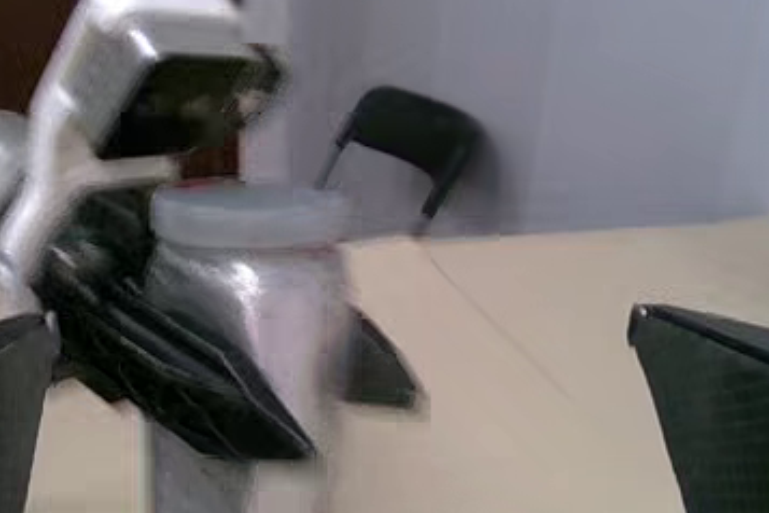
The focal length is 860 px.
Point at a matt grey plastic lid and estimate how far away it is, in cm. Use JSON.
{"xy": [214, 214], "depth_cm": 21.0}
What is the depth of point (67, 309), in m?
0.229
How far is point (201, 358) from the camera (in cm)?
19.8
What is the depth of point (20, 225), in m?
0.233
